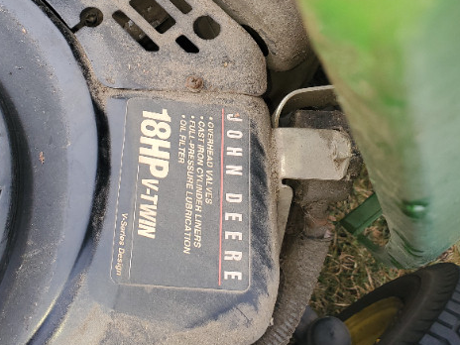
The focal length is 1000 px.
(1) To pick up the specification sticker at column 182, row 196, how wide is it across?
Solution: My estimate is 3.1 inches.
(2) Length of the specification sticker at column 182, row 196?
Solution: 4.4 inches, roughly.
